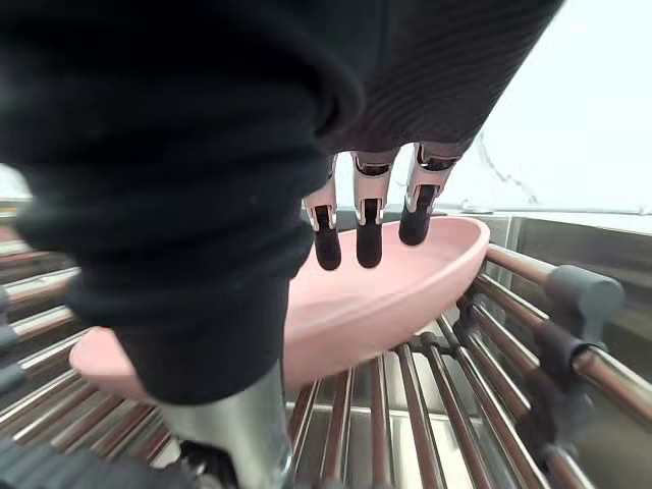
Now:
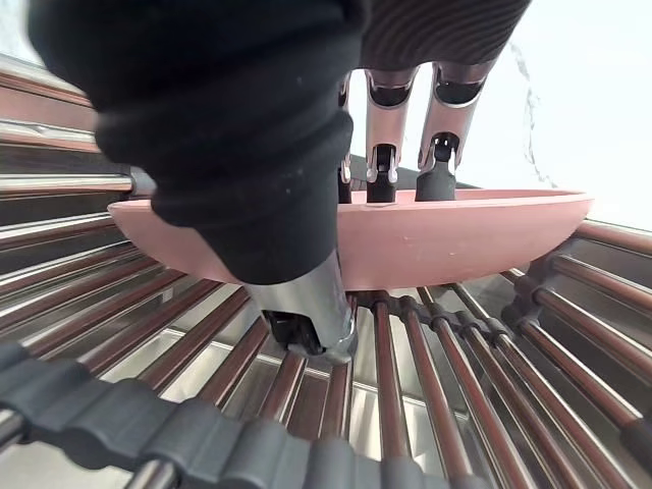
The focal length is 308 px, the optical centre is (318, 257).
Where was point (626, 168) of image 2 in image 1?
[597, 113]
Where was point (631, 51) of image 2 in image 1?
out of view
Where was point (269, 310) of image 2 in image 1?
on the gripper
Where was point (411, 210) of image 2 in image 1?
moved
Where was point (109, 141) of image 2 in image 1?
on the gripper
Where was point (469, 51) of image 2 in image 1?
on the gripper
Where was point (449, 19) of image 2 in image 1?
on the gripper
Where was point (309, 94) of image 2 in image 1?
on the gripper
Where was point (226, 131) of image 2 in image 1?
on the gripper
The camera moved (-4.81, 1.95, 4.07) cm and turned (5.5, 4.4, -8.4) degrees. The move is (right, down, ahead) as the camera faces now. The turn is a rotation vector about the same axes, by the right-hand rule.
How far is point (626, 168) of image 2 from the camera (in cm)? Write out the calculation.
Match in image 1: (597, 113)
Lens distortion: small
With the camera's turn undone = (597, 113) rotated by (-5.5, -4.4, 8.4) degrees = (563, 191)
Shift in x = 563 - 626 = -63 px
Pixels from centre = 563 - 318 = 245 px
Depth = (focal length × move right - pixels from centre × move ahead) / shift = (308 × (-4.81) - 245 × 4.07) / (-63) = (-1481.48 - 997.15) / (-63) = -2478.63 / (-63) = 39.3 cm
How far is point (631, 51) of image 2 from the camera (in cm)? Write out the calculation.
Match in image 1: out of view, so can't triangulate
Depth by eye ≈ 38.0 cm
